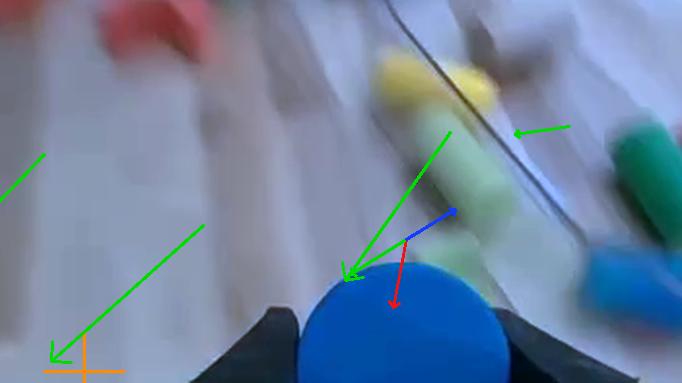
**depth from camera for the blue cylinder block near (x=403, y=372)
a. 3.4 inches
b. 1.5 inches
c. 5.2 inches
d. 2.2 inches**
a

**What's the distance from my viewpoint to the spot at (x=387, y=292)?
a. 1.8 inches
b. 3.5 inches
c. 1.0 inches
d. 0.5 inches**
b

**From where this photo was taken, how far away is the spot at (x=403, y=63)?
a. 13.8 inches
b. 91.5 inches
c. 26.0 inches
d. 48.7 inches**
a

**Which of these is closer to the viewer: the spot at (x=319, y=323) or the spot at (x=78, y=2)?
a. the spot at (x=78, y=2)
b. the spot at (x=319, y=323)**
b

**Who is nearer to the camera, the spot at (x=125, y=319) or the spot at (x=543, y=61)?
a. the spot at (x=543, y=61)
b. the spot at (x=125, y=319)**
b

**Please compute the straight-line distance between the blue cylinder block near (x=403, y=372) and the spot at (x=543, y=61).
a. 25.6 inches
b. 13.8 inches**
b

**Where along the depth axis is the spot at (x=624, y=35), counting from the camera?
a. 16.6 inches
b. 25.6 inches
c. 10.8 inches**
a

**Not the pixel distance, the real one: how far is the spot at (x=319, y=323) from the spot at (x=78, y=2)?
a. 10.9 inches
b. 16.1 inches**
b

